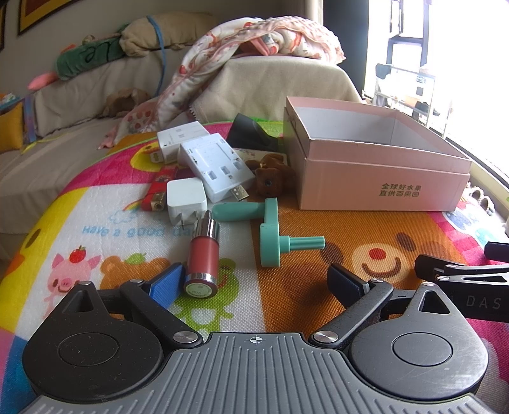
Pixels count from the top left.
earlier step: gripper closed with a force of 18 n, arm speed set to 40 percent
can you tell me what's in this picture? a dark gripper reaches over a colorful cartoon mat holding white plugs, a teal handle-shaped piece, a red and silver cylinder and a pink box, with a covered sofa behind.
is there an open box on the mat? yes, there's an open box sitting toward the back right of the mat.
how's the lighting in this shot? strong daylight comes in from the right and blows out the top right of the view.
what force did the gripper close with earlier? 18 n
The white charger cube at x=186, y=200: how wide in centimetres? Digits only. 3.4
